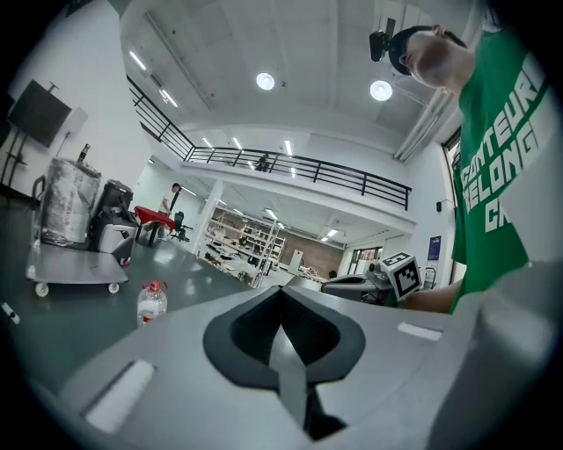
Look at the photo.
Give me the range from the camera to the spot at pixel x=296, y=143.
(a) 10.7 ft
(b) 32.0 ft
(c) 18.5 ft
=> (c) 18.5 ft
Range to the spot at pixel x=214, y=188?
(a) 18.1 ft
(b) 12.3 ft
=> (b) 12.3 ft
how far between the spot at pixel x=357, y=269 and the spot at pixel x=260, y=143
(a) 38.5 ft
(b) 55.6 ft
(c) 26.7 ft
(d) 80.4 ft
=> (c) 26.7 ft
